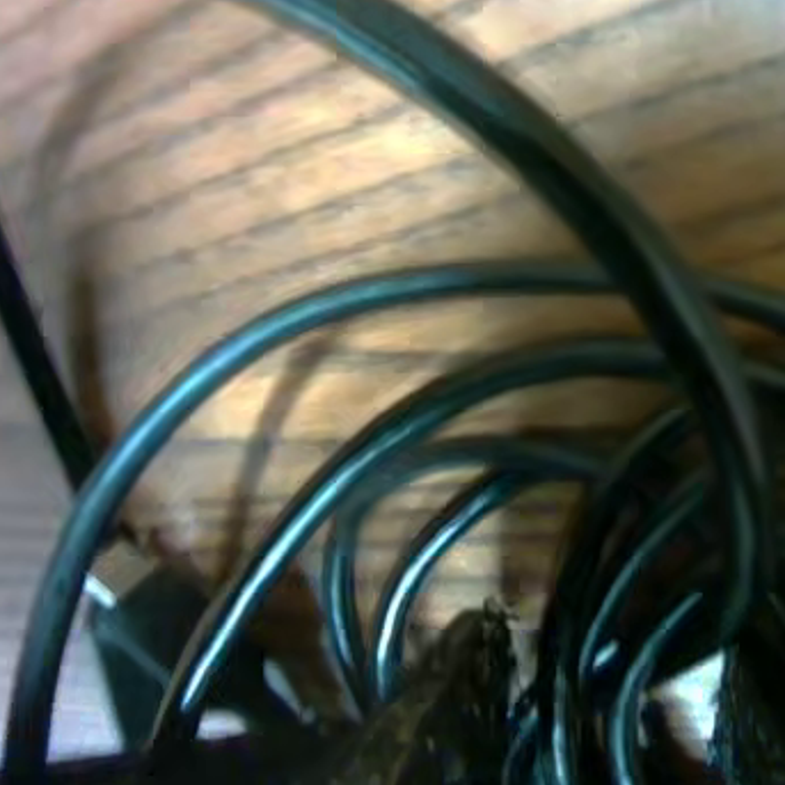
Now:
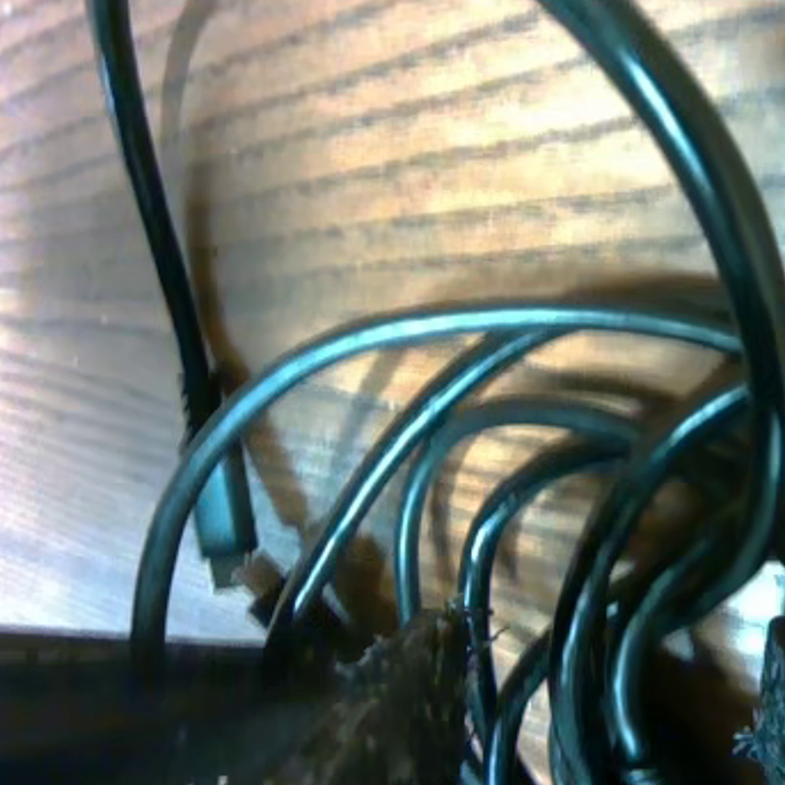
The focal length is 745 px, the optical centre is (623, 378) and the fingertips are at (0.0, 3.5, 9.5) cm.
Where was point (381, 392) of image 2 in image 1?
[281, 427]
